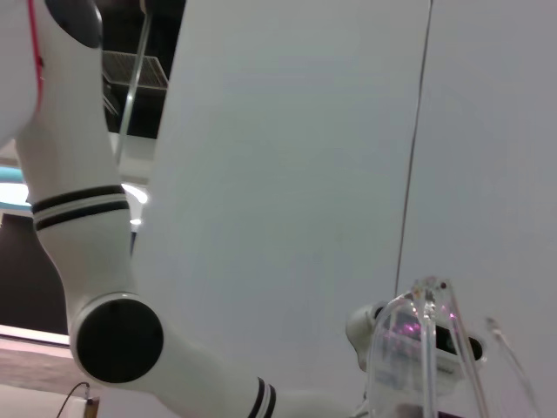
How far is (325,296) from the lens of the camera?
0.806 meters

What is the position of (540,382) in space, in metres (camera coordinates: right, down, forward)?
(0.367, 0.246, 0.761)

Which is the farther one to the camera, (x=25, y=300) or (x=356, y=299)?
(x=25, y=300)

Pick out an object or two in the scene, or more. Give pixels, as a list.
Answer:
- glasses (418, 349)

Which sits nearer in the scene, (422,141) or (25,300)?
(422,141)

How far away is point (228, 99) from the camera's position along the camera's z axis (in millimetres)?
901

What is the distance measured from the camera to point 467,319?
803mm

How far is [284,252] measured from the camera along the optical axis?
82.7 centimetres

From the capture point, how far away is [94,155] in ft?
1.431

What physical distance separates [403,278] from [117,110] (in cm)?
401.5

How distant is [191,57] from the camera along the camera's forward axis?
0.921 meters

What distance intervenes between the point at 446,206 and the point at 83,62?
60.8 cm

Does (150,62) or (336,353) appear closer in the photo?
(336,353)

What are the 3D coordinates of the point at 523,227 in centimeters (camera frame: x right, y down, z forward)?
(38.0, 2.7, 84.5)

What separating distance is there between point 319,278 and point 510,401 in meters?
0.323

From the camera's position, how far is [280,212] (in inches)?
33.37

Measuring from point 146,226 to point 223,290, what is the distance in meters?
0.161

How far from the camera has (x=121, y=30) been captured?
454.2 cm
